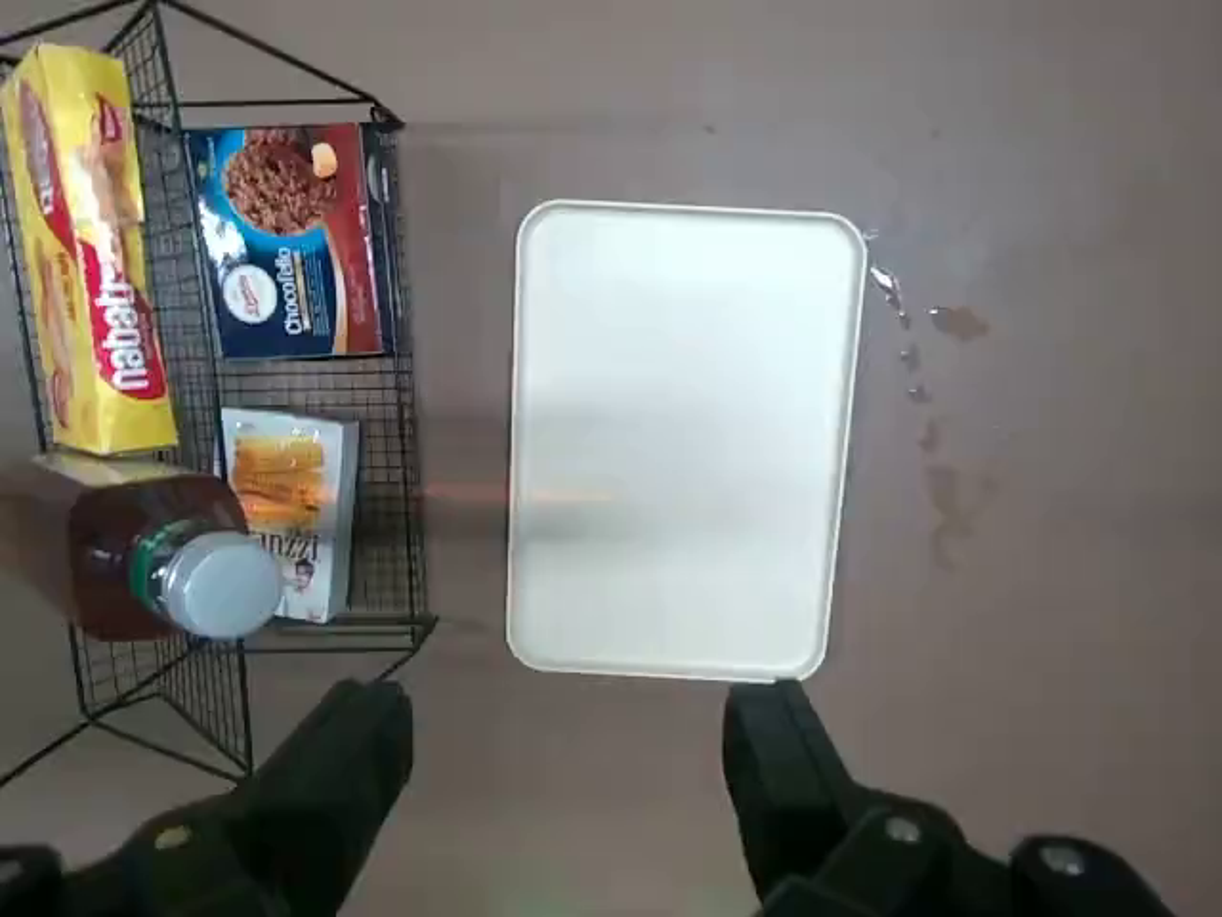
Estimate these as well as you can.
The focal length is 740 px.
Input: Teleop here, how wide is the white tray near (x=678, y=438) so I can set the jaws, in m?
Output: 0.271 m
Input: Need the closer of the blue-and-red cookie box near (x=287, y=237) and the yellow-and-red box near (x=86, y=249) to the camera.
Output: The yellow-and-red box is closest.
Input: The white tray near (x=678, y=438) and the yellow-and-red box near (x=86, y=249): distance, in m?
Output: They're about 0.398 m apart.
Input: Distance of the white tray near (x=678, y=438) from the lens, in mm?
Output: It's about 594 mm away.
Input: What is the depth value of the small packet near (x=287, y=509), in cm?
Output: I'd say 55.9 cm.
